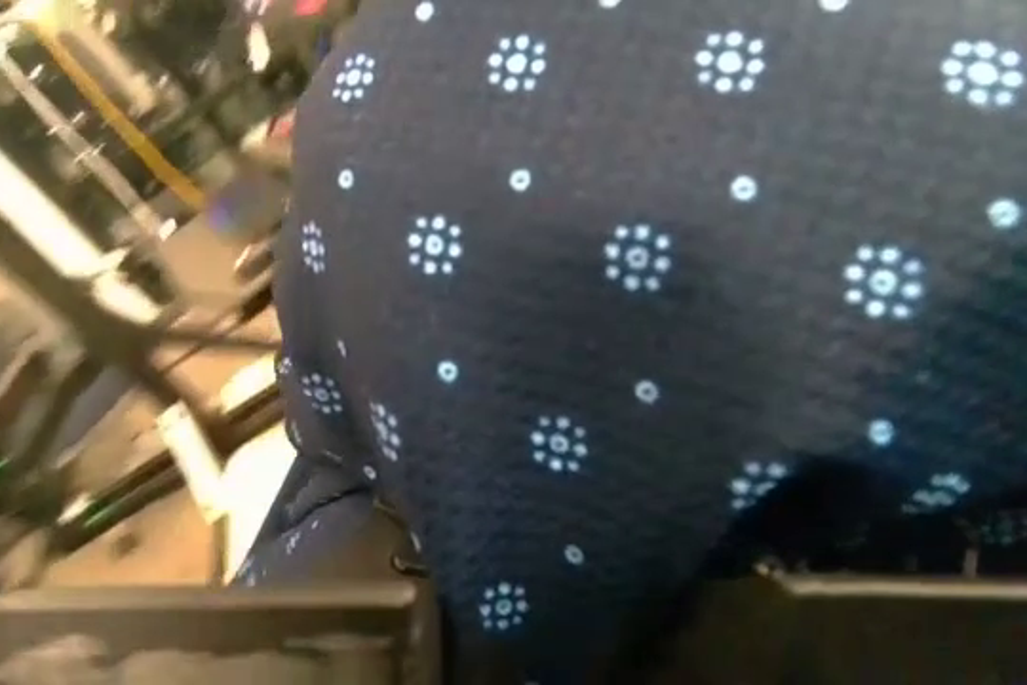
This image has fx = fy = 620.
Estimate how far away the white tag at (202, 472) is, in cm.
82.0
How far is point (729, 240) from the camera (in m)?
0.063
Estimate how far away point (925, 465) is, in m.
0.060
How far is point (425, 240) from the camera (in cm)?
7.4
